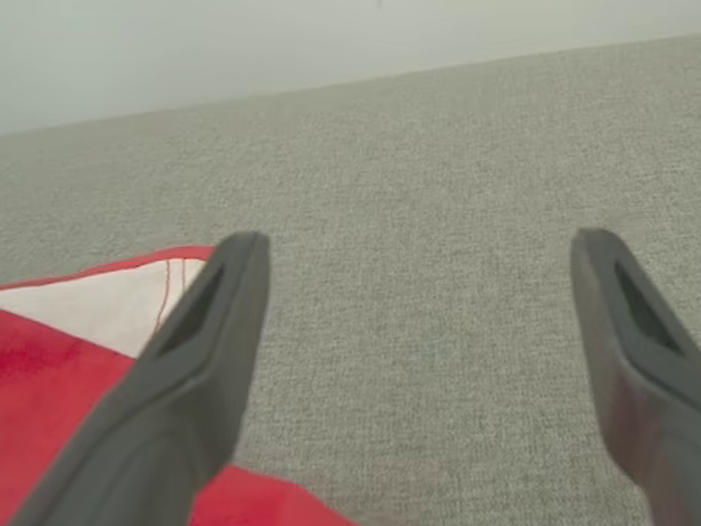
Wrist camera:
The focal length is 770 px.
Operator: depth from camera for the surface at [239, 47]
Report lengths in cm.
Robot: ~57.8 centimeters
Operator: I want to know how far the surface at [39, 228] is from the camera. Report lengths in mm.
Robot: ~340 millimeters
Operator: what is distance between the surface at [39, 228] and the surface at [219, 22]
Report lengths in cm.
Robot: ~28.3 centimeters
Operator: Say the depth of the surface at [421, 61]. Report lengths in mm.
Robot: ~563 millimeters
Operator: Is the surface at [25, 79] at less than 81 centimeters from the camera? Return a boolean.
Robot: True
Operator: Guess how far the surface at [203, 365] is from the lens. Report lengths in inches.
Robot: ~3.4 inches
